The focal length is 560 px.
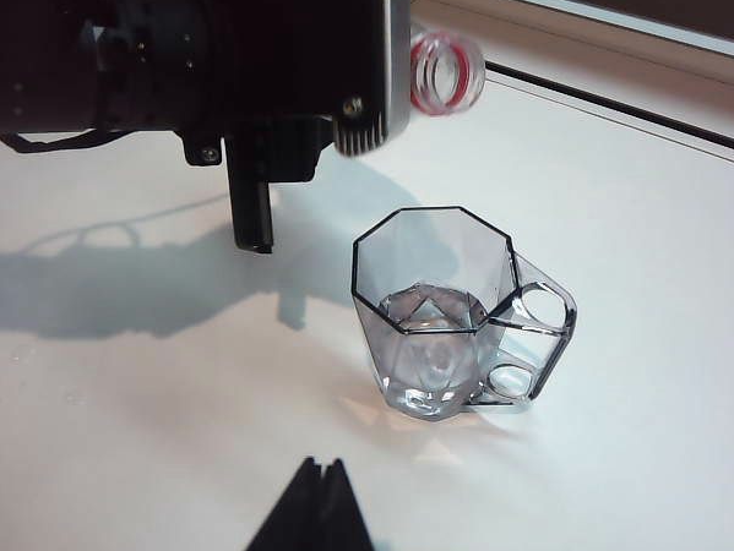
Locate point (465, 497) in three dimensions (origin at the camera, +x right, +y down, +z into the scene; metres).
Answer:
(0.051, 0.116, 0.293)

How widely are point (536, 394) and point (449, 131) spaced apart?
265 millimetres

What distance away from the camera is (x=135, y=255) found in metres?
0.415

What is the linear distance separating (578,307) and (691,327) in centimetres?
6.8

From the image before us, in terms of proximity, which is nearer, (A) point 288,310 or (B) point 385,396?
(B) point 385,396

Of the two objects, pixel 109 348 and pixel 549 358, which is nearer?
pixel 549 358

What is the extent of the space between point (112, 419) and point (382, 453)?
0.161m

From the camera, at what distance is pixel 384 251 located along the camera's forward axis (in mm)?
291

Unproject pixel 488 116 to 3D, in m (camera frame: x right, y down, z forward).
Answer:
(0.109, -0.143, 0.497)

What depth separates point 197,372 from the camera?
350mm

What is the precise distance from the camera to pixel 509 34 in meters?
0.581

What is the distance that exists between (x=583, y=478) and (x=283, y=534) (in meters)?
0.259

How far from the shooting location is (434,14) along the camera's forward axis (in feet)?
2.028

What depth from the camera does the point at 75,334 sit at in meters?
0.373

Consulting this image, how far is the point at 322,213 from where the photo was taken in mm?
432

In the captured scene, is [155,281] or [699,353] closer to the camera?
[699,353]

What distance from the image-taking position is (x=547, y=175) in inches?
17.48

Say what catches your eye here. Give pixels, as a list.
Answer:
- mug [440,329]
